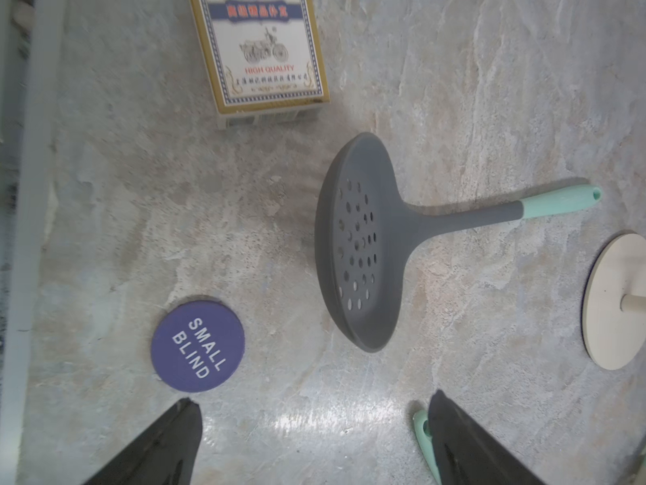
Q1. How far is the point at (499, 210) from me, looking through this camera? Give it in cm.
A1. 21.5 centimeters

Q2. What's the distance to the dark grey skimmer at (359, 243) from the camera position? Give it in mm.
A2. 141 millimeters

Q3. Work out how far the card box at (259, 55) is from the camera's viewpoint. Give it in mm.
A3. 136 millimeters

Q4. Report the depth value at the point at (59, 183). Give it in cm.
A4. 12.2 centimeters

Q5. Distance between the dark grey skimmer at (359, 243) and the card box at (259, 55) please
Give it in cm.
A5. 10.0 centimeters

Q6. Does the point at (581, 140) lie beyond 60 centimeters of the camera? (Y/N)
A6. N

